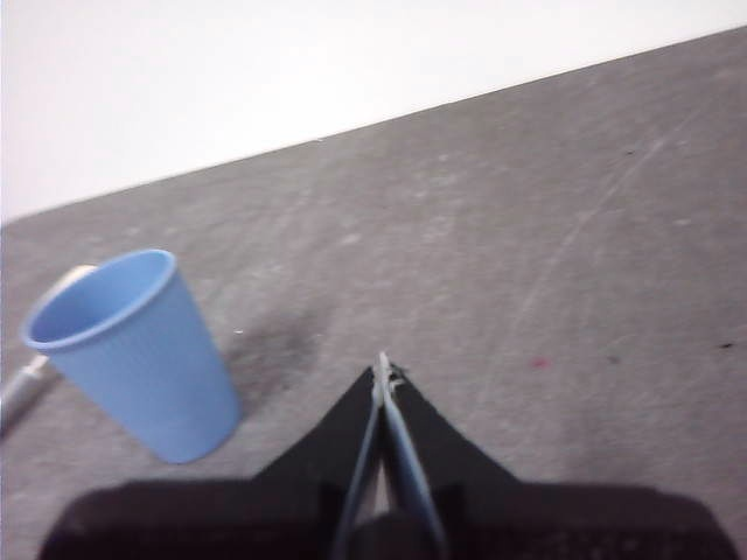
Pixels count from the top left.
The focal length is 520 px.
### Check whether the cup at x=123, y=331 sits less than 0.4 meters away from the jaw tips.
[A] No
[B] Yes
[B] Yes

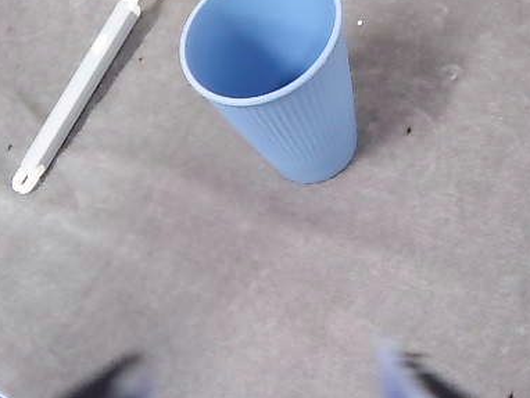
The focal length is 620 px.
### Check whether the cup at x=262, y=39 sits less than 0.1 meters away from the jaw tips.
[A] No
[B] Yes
[A] No

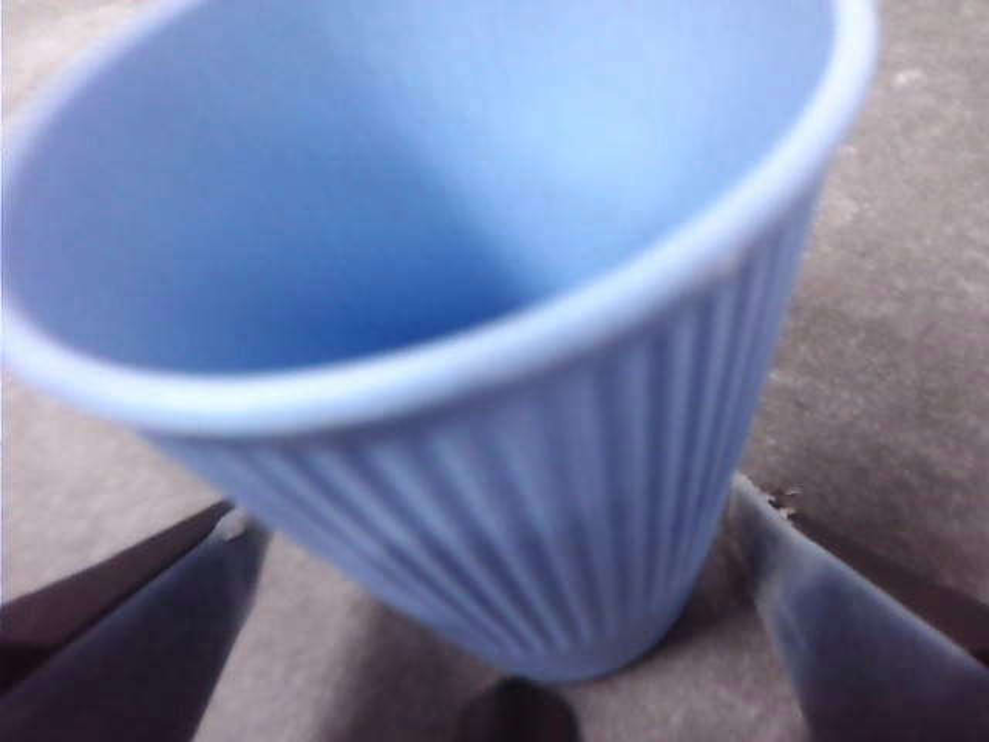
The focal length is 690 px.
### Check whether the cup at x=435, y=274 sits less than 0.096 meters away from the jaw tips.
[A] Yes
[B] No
[A] Yes

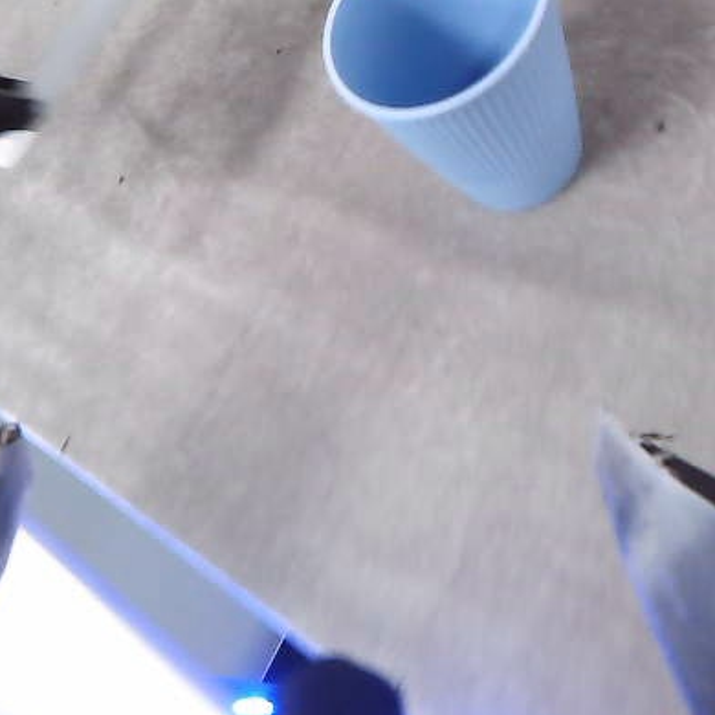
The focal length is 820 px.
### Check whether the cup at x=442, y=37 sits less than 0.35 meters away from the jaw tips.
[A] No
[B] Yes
[B] Yes

